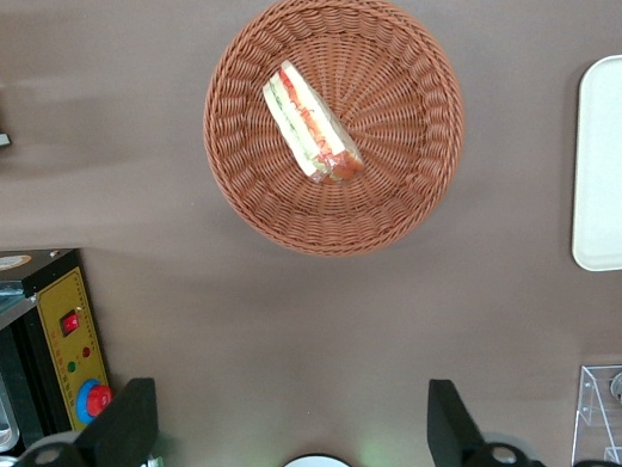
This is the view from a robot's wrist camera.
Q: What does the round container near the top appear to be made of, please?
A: Woven wicker or a similar material
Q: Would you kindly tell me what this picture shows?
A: It shows a view from above of a wrapped sandwich in a round woven basket on a greyish surface, with a black and yellow appliance, a white tray and dark gripper parts around the edges.
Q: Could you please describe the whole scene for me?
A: A round brown wicker basket holding a wrapped sandwich sits on a plain greyish surface. At the lower left is a black and yellow appliance with red controls, and a white tray is partly visible on the right. Dark gripper parts, a clear plastic object and part of a round white item appear along the bottom of the view.
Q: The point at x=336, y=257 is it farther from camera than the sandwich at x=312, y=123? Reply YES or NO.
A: YES
